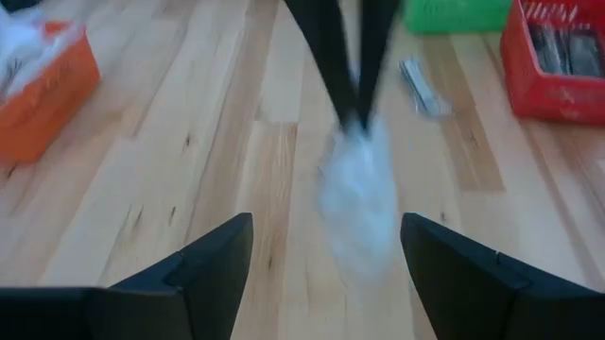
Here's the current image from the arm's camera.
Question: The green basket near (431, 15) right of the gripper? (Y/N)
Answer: Y.

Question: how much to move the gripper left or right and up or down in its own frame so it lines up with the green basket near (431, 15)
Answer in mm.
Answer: right: 141, up: 109

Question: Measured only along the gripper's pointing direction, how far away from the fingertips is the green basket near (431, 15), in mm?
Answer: 311

